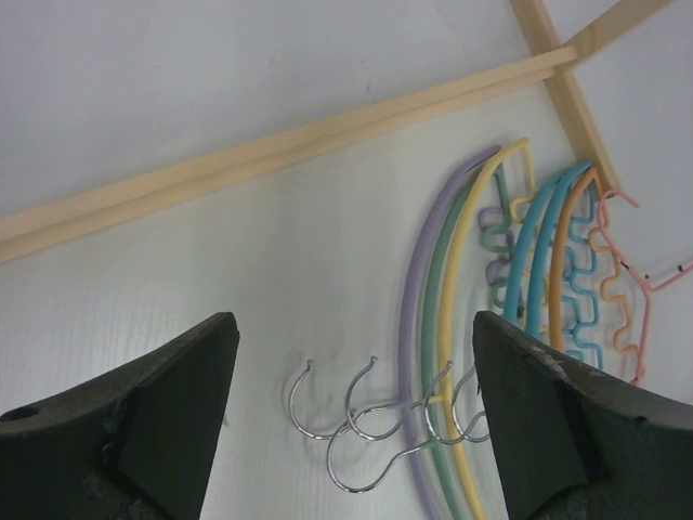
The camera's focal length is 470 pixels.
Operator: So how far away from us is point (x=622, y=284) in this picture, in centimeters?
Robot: Maybe 44.2 cm.
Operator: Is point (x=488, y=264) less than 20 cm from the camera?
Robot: No
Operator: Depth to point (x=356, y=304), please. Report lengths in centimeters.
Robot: Somewhere near 35.9 cm.
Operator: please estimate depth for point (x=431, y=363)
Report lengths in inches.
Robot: 13.7 in.
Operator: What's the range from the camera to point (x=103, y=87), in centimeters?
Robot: It's roughly 32.7 cm from the lens.
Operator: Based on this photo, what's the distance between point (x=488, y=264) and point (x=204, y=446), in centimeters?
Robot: 32.4 cm or so.
